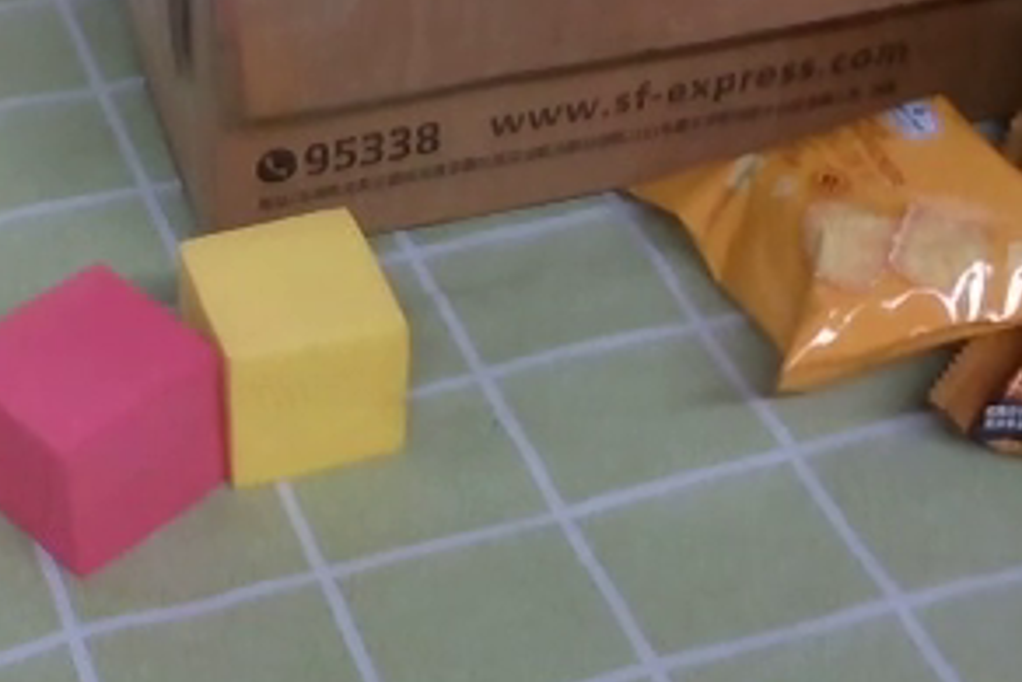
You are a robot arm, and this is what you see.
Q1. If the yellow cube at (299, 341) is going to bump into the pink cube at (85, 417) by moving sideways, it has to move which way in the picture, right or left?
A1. Left.

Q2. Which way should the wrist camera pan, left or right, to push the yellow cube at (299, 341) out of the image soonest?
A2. Right.

